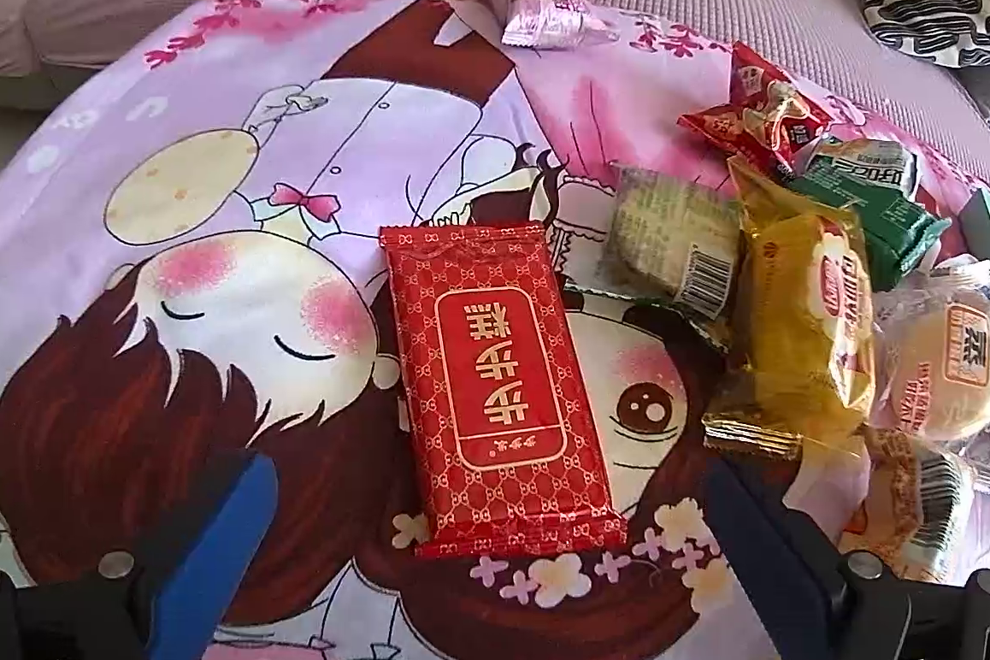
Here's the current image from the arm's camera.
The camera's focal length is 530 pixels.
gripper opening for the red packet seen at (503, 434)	5 centimetres
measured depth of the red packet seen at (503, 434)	15 centimetres
